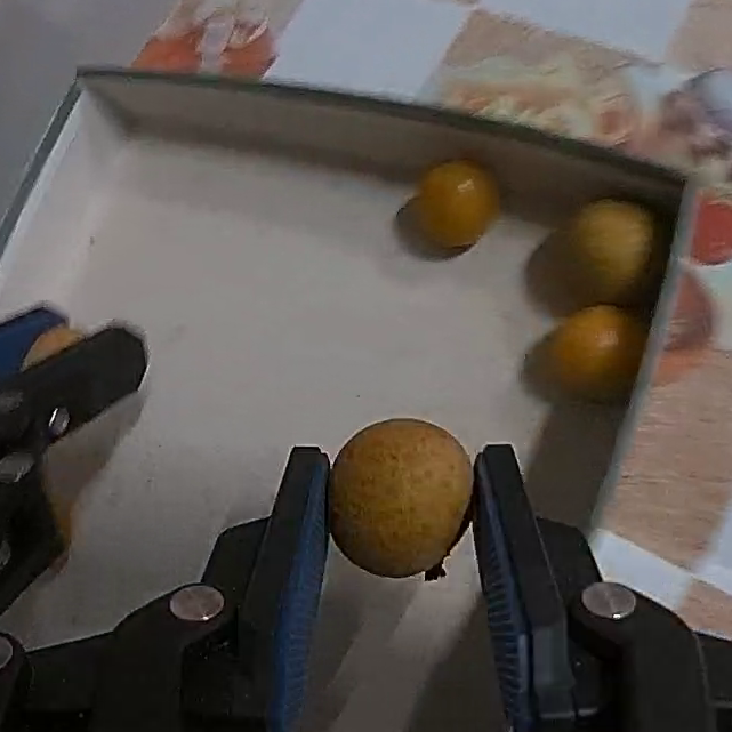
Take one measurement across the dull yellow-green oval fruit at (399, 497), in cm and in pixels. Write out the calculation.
Actual size ≈ 2.7 cm
Opposite edges: (390, 577), (408, 418)
Size in pixels = sqrt((408 - 390)^2 + (577 - 418)^2) = 160 px
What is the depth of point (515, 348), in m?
0.182
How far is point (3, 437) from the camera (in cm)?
11.3
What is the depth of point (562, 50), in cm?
20.6
